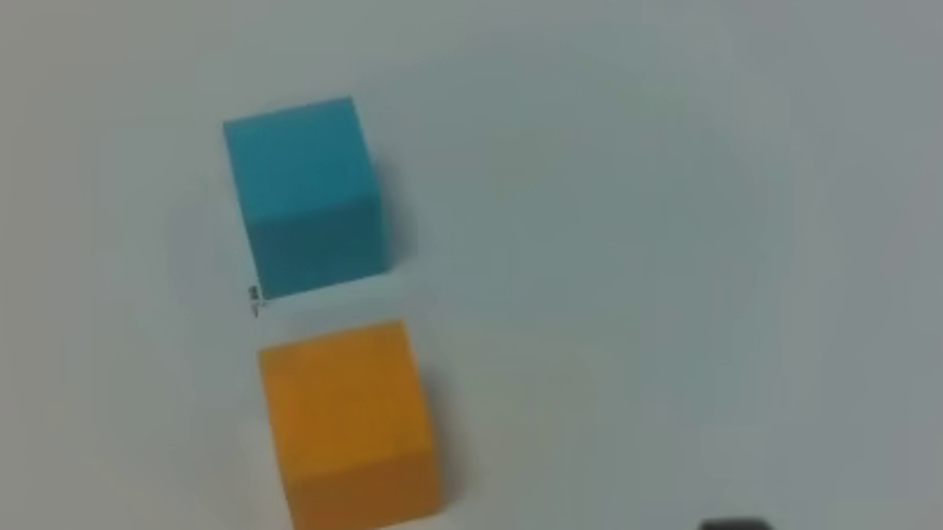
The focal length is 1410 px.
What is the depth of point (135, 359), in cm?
43.2
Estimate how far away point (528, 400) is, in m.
0.425
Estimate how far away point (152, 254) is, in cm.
45.8
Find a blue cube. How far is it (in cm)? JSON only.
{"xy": [298, 159], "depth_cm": 42.5}
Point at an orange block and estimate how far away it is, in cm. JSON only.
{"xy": [349, 419], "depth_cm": 37.0}
